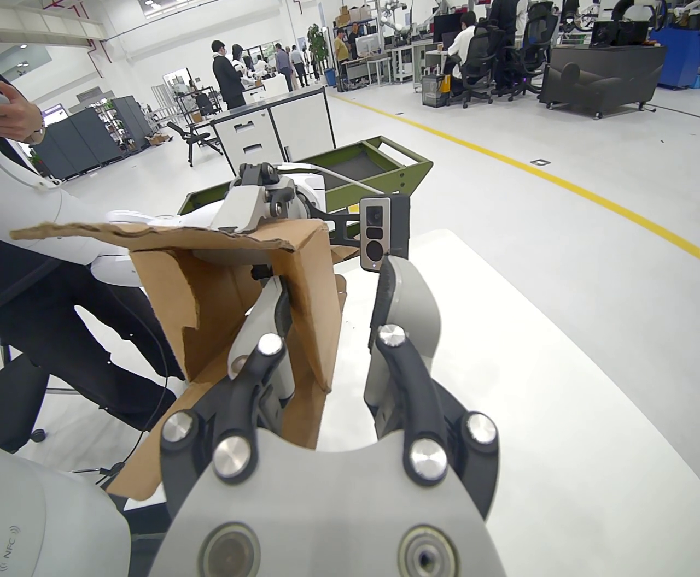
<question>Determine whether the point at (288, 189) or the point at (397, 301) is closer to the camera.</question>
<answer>point at (397, 301)</answer>
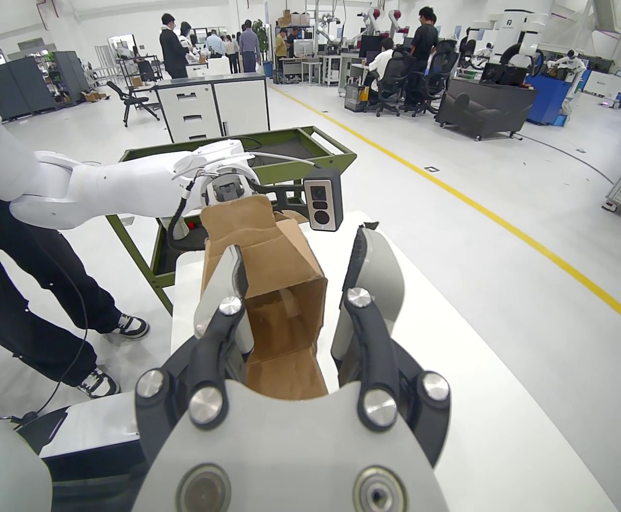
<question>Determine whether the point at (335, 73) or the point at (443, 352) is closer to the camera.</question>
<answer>point at (443, 352)</answer>
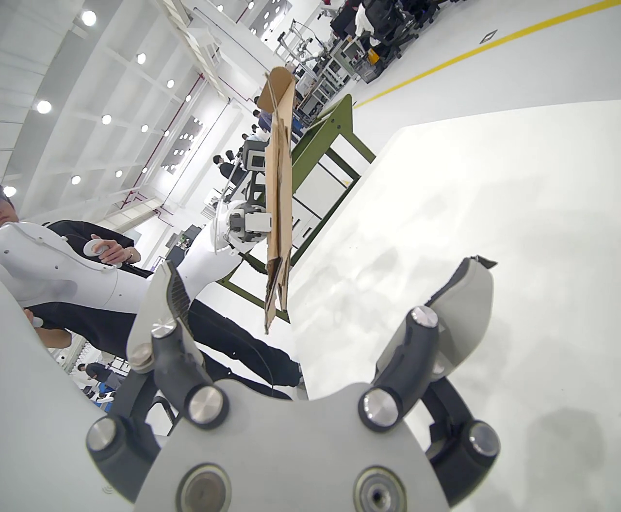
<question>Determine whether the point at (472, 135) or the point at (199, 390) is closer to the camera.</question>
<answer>point at (199, 390)</answer>
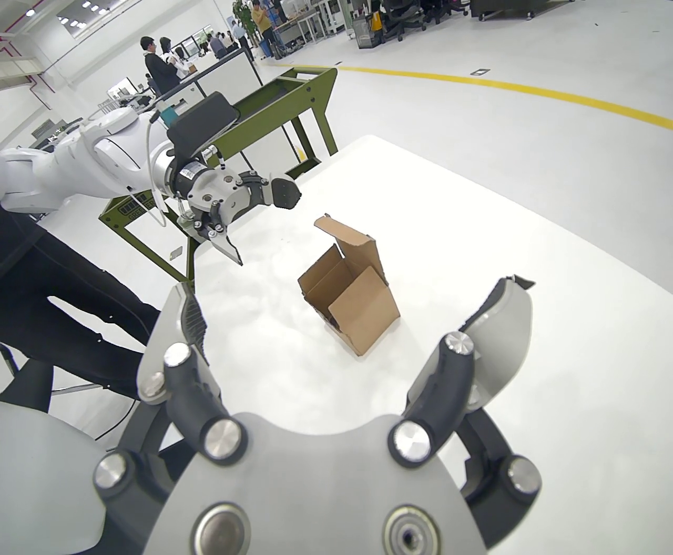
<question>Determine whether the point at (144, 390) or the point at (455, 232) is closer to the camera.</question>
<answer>point at (144, 390)</answer>
